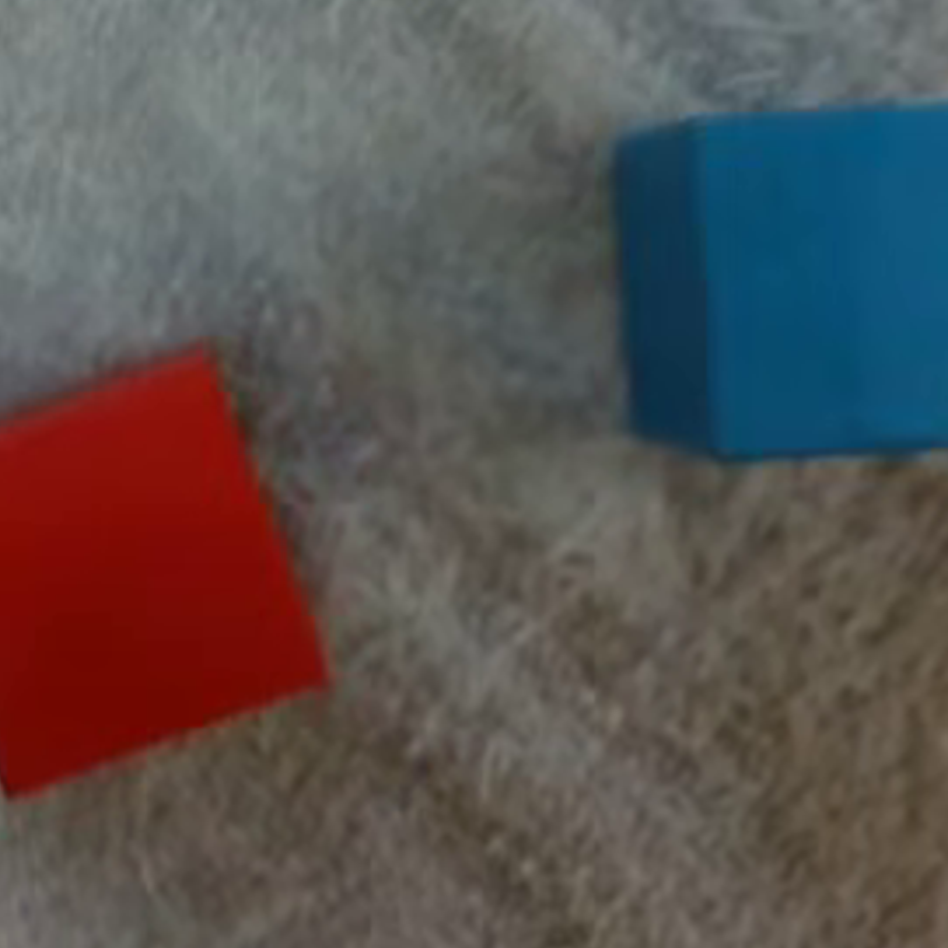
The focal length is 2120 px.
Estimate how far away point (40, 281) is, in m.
0.263
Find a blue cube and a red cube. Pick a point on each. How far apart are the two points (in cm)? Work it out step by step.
Blue cube: pixel (834, 278), depth ≈ 22.9 cm
Red cube: pixel (103, 568), depth ≈ 23.2 cm
Offset in the image plane ≈ 8.5 cm
Depth offset = 23.2 − 22.9 = 0.3 cm
Distance = √(offset in the image plane² + depth offset²) = √(8.5² + 0.3²) = 8.5 cm
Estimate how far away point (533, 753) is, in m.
0.266
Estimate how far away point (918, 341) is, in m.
0.229
